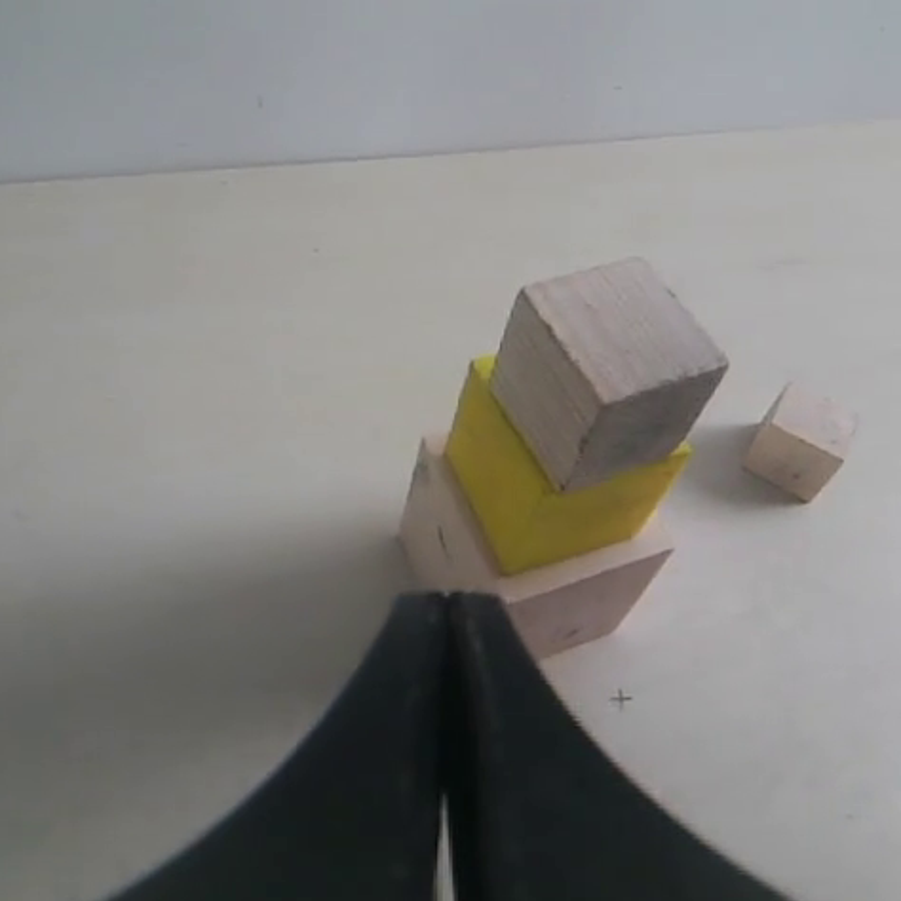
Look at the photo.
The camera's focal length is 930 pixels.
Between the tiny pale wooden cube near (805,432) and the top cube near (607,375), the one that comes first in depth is the top cube.
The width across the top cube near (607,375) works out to 6.5 centimeters.
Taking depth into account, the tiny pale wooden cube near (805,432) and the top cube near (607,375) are 24.6 centimeters apart.
